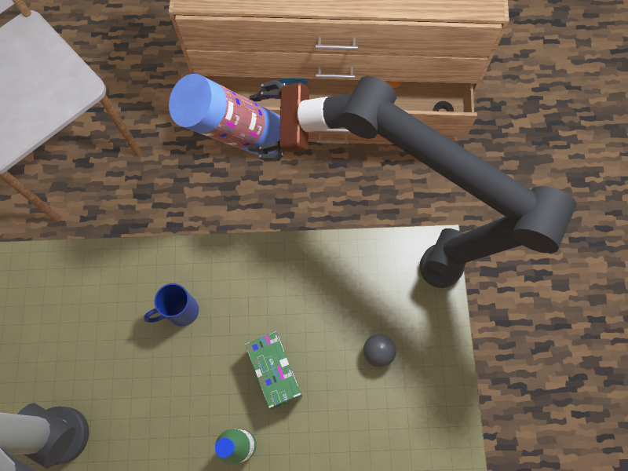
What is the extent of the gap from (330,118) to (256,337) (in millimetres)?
510

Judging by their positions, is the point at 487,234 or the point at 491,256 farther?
the point at 491,256

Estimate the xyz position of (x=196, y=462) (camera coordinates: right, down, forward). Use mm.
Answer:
(-231, 448, 1221)

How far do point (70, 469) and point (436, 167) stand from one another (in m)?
0.913

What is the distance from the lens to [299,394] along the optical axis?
1.186m

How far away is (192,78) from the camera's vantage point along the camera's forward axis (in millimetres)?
1004

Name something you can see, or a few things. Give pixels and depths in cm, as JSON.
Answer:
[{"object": "mug", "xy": [173, 304], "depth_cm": 131.4}, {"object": "box", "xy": [273, 370], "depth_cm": 120.0}]

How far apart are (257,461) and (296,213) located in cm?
117.5

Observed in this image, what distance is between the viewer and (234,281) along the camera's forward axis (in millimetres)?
1333

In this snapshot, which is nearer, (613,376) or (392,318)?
(392,318)

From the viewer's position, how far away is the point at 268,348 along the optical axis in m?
1.213

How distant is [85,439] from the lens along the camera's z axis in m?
1.217

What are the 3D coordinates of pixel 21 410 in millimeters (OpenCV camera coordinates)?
(-530, 318, 1124)

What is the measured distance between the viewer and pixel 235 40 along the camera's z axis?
1.753 meters

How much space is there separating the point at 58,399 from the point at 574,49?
2245 mm

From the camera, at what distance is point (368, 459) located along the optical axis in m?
1.220

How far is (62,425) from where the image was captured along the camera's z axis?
112.8 cm

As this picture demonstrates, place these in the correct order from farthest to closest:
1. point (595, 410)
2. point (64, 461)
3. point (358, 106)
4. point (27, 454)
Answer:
point (595, 410) > point (64, 461) > point (27, 454) > point (358, 106)
